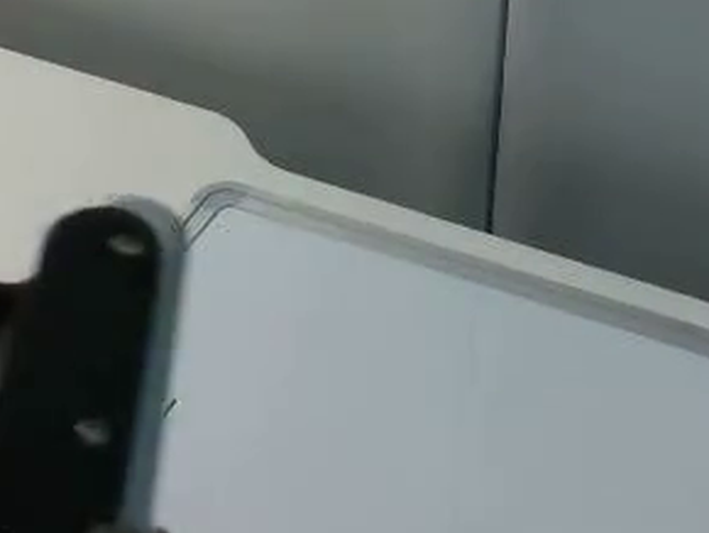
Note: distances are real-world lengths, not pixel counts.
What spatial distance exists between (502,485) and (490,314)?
10.4 cm

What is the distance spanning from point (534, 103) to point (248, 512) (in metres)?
0.289

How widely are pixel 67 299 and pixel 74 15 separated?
2.279 ft

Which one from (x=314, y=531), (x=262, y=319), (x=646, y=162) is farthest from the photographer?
(x=646, y=162)

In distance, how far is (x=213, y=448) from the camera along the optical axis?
660 millimetres

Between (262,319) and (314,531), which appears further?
(262,319)

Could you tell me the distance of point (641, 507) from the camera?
0.638 metres

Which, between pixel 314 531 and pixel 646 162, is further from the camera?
pixel 646 162

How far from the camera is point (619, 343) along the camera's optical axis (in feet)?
2.328

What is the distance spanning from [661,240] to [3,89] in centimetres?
38.9

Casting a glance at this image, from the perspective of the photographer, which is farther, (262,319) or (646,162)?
(646,162)

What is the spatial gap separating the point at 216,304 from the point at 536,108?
0.207 metres

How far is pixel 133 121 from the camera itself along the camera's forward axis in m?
0.852

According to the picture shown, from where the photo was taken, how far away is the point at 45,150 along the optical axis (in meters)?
0.833

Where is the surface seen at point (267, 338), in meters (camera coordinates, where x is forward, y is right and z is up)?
(0.710, -0.041, -0.035)

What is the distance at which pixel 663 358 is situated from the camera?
0.703m

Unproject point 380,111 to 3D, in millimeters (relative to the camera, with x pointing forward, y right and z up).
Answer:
(856, 15, 89)

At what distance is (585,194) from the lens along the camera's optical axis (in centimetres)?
82.1

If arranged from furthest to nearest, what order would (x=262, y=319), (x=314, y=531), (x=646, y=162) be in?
(x=646, y=162), (x=262, y=319), (x=314, y=531)

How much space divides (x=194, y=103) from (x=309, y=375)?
0.294m

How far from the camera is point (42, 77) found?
2.906ft

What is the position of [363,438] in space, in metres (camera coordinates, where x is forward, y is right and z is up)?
(0.664, 0.004, -0.076)

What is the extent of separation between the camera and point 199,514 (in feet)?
2.075
